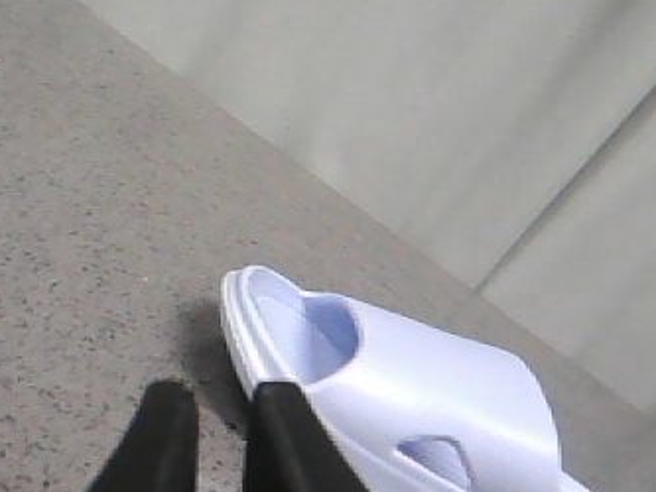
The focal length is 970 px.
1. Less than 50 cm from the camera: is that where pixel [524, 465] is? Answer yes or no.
yes
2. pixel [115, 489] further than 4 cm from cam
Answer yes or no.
yes
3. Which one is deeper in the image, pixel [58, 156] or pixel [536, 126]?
pixel [536, 126]
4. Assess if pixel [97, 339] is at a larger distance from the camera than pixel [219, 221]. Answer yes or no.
no
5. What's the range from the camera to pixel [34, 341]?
29.2 cm
